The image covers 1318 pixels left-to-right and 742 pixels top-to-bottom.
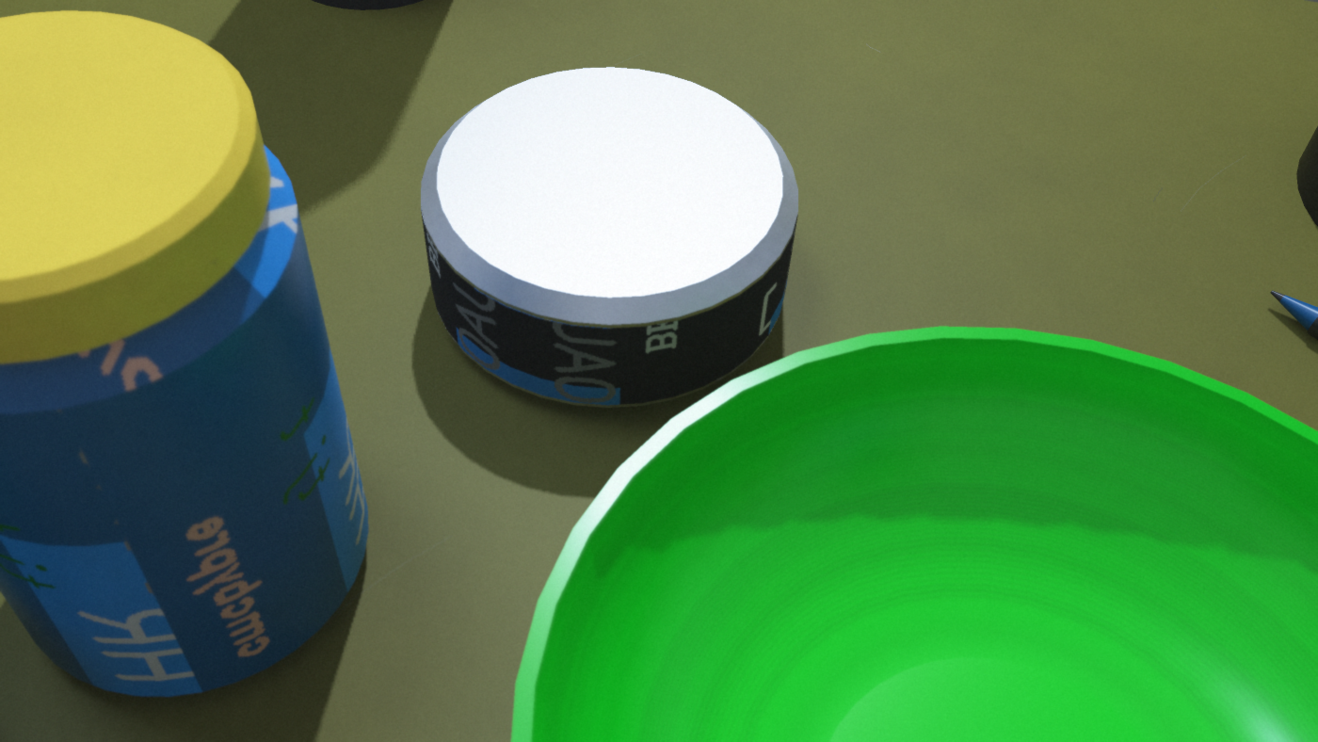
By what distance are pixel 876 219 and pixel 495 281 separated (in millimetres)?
113

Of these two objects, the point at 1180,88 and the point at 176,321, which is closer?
the point at 176,321

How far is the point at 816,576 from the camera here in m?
0.251

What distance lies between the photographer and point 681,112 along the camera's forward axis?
0.991 feet

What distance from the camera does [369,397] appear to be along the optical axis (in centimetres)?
28.8

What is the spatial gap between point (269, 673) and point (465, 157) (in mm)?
118

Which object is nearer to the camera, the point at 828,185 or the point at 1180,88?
the point at 828,185

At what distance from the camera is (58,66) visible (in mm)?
187

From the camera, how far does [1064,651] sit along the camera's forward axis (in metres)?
0.248

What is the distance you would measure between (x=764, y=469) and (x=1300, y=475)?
0.099 m

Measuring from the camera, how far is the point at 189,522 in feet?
0.652

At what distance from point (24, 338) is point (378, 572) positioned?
10.7 centimetres

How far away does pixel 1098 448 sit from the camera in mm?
255

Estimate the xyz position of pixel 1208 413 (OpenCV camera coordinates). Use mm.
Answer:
(104, 8, 245)

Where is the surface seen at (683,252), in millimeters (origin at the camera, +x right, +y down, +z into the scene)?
(5, -25, 272)

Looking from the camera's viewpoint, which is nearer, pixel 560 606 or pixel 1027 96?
pixel 560 606

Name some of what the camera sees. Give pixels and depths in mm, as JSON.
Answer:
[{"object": "can", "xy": [608, 235], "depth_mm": 274}]

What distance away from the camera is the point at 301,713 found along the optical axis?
23.9cm
